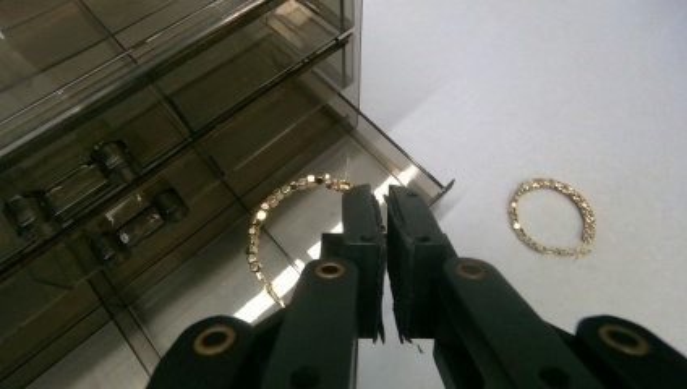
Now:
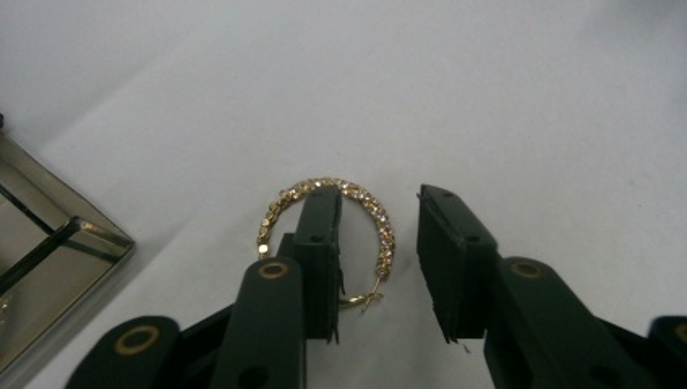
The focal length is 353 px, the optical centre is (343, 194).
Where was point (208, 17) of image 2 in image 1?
[458, 70]
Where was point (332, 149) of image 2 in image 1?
[547, 163]
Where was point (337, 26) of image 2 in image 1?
[543, 83]
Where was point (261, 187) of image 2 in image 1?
[505, 180]
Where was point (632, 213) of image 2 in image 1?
out of view
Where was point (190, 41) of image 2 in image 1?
[449, 85]
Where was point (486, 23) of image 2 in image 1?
[651, 88]
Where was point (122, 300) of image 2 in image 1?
hidden
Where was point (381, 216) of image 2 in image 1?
[583, 207]
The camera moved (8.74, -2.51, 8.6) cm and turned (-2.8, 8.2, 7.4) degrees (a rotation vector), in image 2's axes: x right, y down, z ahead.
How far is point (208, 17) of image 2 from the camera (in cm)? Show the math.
In image 1: (458, 70)
Lens distortion: small
Corrected for the turn = (458, 70) rotated by (2.8, -8.2, -7.4) degrees = (388, 44)
Disparity in x = 388 - 208 = 180 px
Pixels from centre = 388 - 343 = 45 px
Depth = (focal length · move right - pixels from centre · move ahead) / disparity = (353 · 8.74 - 45 · 8.6) / 180 = (3085.22 - 387) / 180 = 2698.22 / 180 = 15.0 cm
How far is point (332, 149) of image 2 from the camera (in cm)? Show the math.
In image 1: (547, 163)
Lens distortion: small
Corrected for the turn = (547, 163) rotated by (2.8, -8.2, -7.4) degrees = (479, 127)
Disparity in x = 479 - 332 = 147 px
Pixels from centre = 479 - 343 = 136 px
Depth = (focal length · move right - pixels from centre · move ahead) / disparity = (353 · 8.74 - 136 · 8.6) / 147 = (3085.22 - 1169.6) / 147 = 1915.62 / 147 = 13.0 cm
